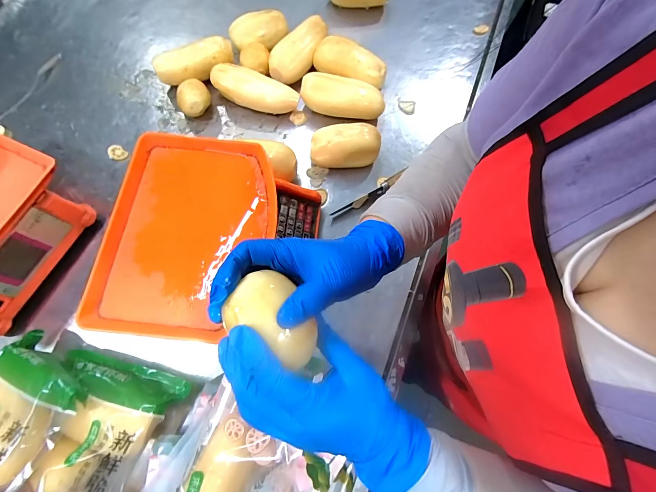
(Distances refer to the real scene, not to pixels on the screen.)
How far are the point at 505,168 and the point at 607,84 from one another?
7.0 centimetres

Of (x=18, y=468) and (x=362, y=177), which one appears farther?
(x=362, y=177)

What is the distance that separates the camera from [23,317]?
500mm

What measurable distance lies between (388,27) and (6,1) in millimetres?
897

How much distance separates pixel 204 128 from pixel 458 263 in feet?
1.880

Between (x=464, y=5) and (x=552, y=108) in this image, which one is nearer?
(x=552, y=108)

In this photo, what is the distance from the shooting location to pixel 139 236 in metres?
0.419

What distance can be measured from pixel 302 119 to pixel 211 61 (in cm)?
20.6

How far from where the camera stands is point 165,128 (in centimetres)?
62.3

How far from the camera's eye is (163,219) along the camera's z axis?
1.413ft

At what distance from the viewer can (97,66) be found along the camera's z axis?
2.198ft

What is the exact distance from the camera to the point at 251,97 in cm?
59.8

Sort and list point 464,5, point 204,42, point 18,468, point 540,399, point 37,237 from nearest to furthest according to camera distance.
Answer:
point 540,399
point 18,468
point 37,237
point 204,42
point 464,5

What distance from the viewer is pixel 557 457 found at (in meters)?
0.178

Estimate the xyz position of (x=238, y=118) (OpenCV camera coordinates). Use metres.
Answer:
(-0.182, -0.258, 0.619)

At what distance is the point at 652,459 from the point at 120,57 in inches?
38.23

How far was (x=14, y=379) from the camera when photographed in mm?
376

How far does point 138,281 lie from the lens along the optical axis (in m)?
0.406

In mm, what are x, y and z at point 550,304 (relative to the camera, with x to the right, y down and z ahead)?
(139, 37, 191)

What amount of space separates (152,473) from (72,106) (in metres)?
0.703

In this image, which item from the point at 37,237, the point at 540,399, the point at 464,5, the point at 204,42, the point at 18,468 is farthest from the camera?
the point at 464,5

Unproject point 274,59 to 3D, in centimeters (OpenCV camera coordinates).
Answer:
(-10.5, -36.7, 60.2)

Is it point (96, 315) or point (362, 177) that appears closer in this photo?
point (96, 315)
